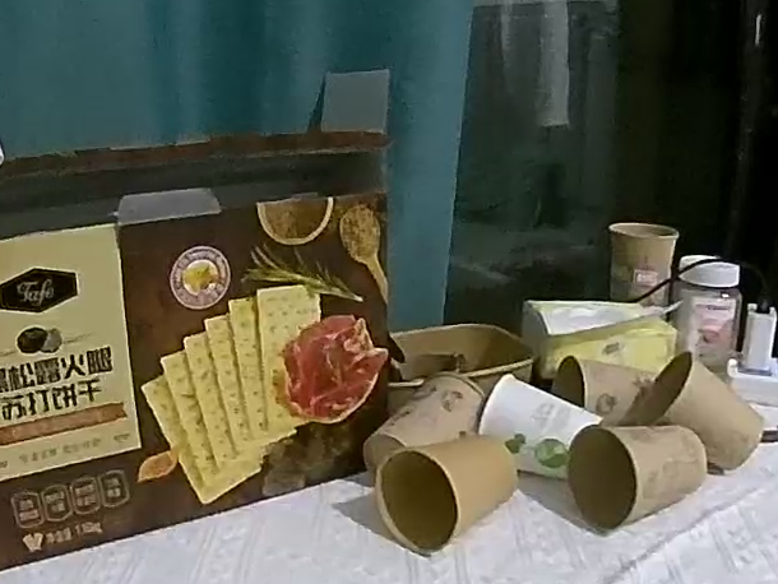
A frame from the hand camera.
1. Of the cracker box at x=157, y=333 and the brown paper cup at x=624, y=471, which is smaller once you account for perspective?
the brown paper cup
2. Which vertical direction in the frame gets the cracker box at x=157, y=333 over to the brown paper cup at x=624, y=471?
down
3. Picture the camera frozen in place: which way must the cracker box at x=157, y=333 move to reach the horizontal centre of the image?
right
4. To put the cracker box at x=157, y=333 at the white cup at x=540, y=425, which way in the frame must it move? Answer with up or down.
down
